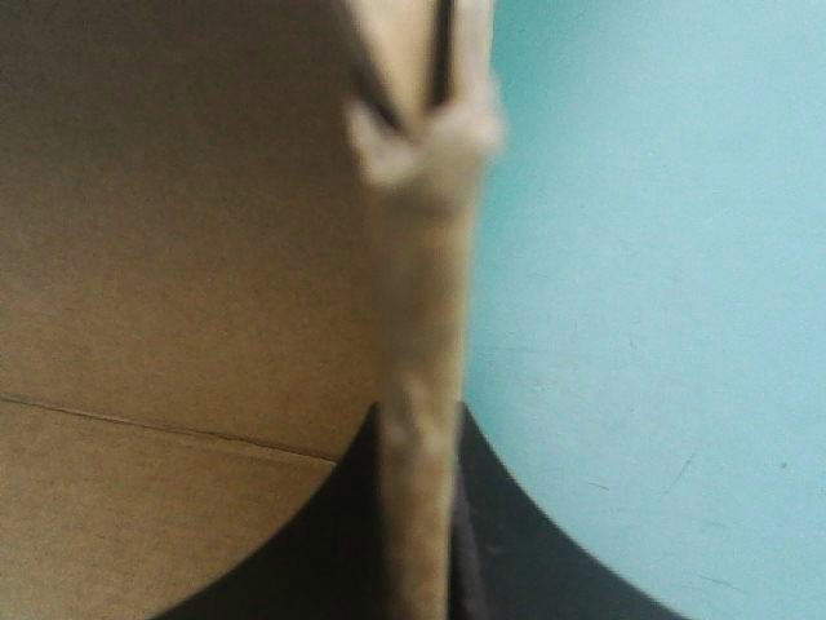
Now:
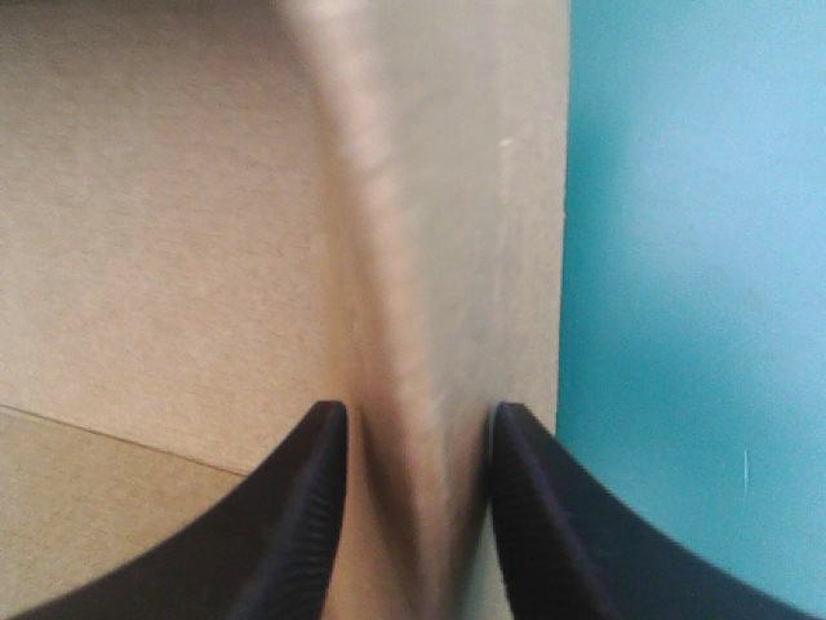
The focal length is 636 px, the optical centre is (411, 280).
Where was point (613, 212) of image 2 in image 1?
[547, 196]
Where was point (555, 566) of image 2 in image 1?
on the gripper
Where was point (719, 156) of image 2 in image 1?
[607, 165]
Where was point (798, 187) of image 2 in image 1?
[652, 181]
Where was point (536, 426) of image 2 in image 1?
on the gripper
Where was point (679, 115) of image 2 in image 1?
[582, 142]
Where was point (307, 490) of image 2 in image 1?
on the gripper
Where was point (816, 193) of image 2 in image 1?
[662, 184]
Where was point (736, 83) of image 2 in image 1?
[612, 126]
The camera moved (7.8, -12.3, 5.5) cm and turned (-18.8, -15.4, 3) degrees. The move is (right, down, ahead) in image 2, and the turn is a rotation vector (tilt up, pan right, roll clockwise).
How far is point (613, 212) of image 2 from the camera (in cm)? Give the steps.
In image 1: (547, 196)
Lens distortion: small
With the camera's turn undone = (547, 196) rotated by (18.8, 15.4, -3) degrees = (760, -73)
Disparity in y = -73 - 212 = -285 px
Pixels from centre = -73 - 280 = -353 px
Depth = (focal length * move down - pixels from centre * move ahead) / disparity = (636 * (-12.3) - (-353) * 5.5) / (-285) = (-7822.8 - (-1941.5)) / (-285) = -5881.3 / (-285) = 20.6 cm
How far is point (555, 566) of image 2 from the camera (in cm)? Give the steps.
In image 1: it moves with the camera, so can't triangulate
Depth ≈ 7.7 cm
